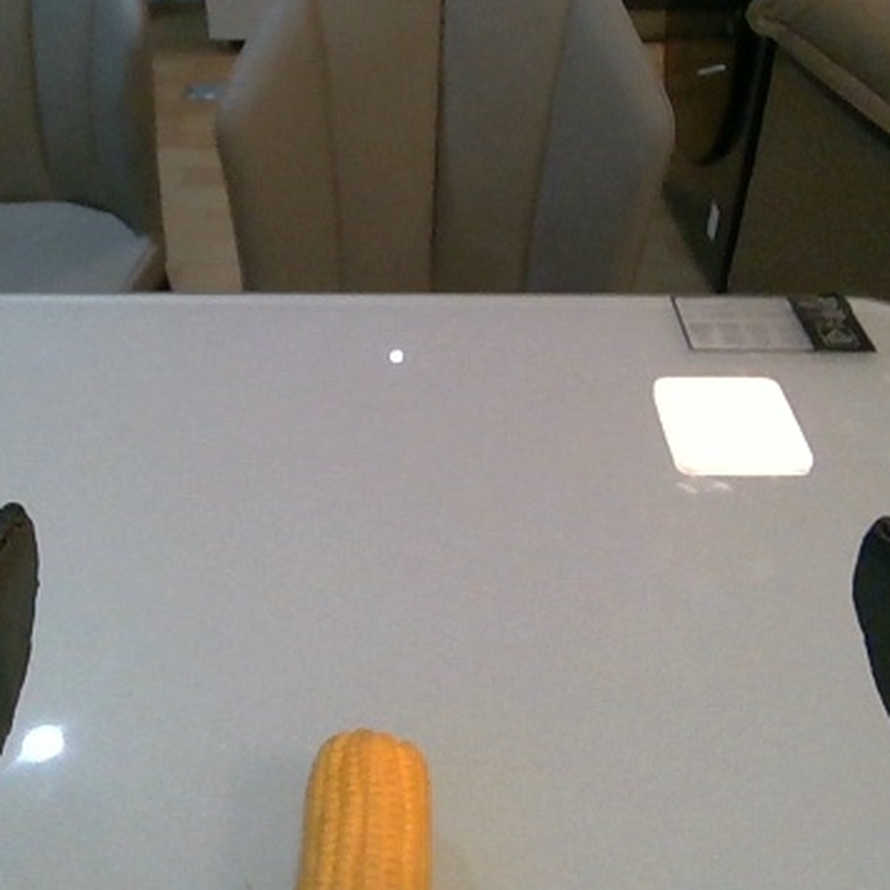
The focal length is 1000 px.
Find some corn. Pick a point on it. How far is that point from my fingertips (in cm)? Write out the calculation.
Where the fingertips would meet: at (441, 548), depth ≈ 10.0 cm
Corn: at (366, 826), depth ≈ 37.3 cm
Forward = object depth - fingertip depth = 37.3 - 10.0 = 27.3 cm
Right of the fingertips ≈ -0.7 cm
Down from the fingertips ≈ 16.6 cm
Distance = sqrt(forward^2 + right^2 + down^2) = sqrt(27.3^2 + (-0.7)^2 + 16.6^2) = 32.0 cm
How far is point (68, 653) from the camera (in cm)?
52.3
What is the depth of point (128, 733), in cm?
47.9
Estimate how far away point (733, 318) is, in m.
0.803
